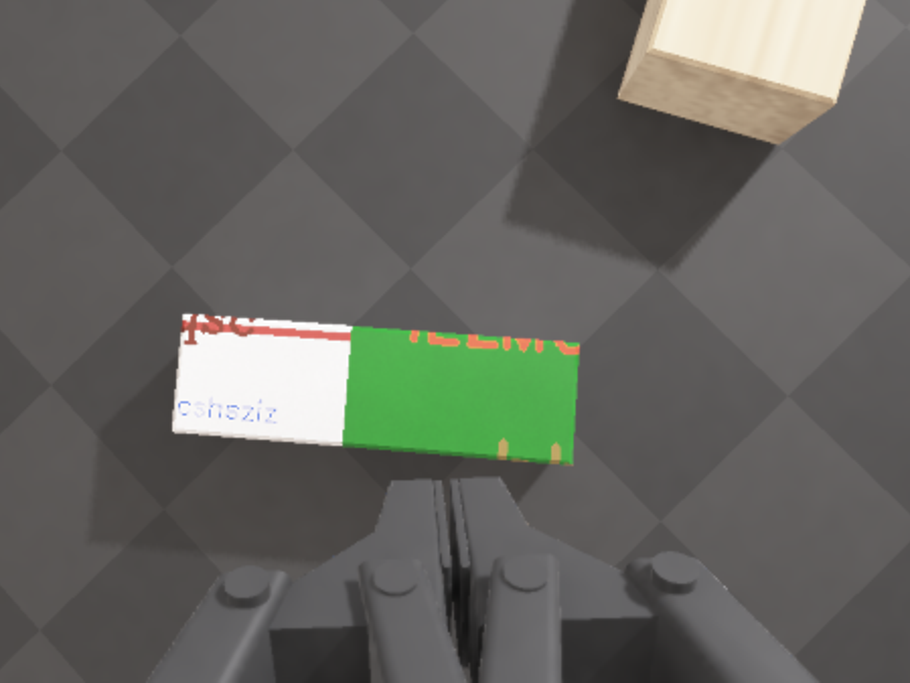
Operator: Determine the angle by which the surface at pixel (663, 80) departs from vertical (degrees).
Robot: 0°
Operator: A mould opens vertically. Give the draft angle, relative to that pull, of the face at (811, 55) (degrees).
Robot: 90°
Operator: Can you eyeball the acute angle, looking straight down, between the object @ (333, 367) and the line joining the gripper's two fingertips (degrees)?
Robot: 7°
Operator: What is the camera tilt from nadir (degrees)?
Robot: 3°
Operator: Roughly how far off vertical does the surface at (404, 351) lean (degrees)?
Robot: 90°
